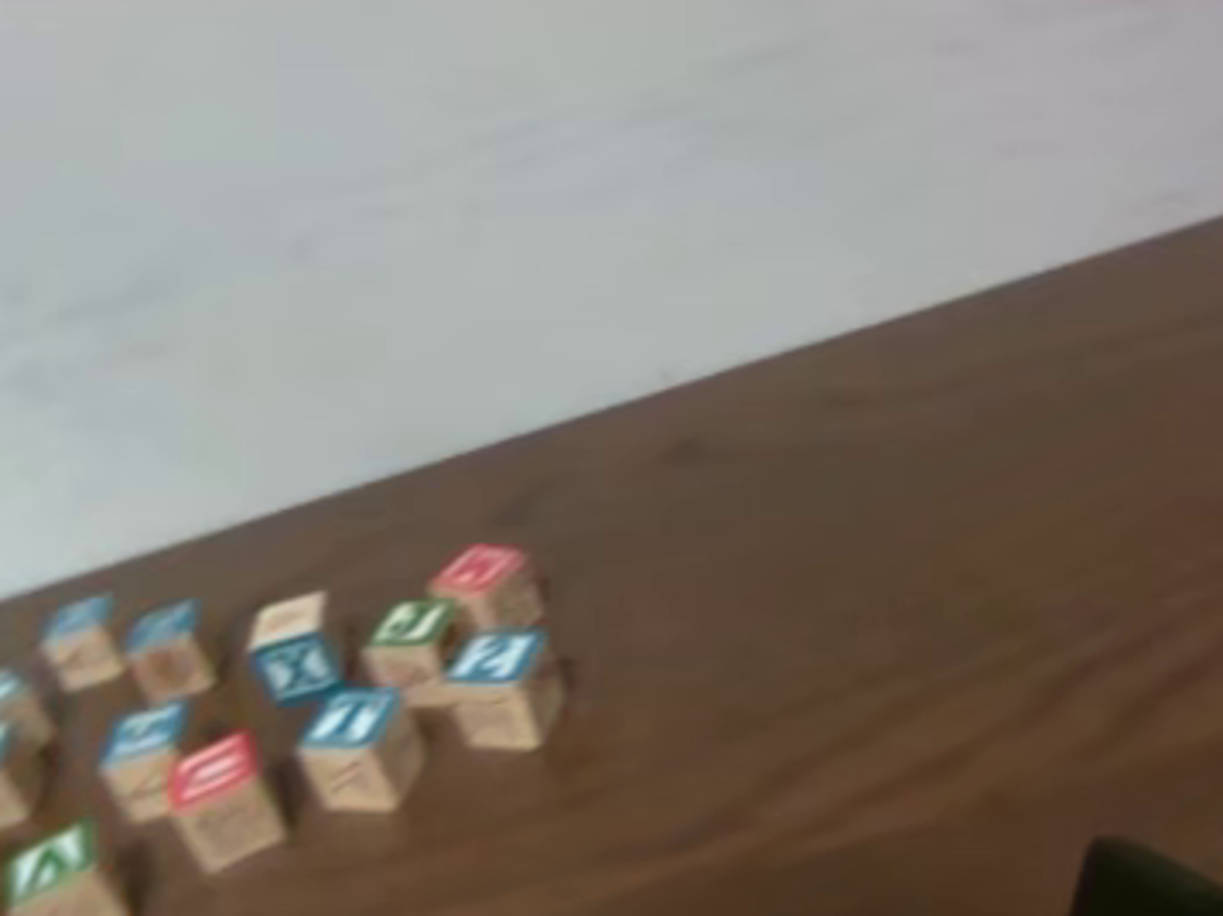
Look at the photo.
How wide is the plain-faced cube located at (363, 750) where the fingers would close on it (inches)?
1.7 inches
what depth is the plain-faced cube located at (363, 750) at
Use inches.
14.6 inches
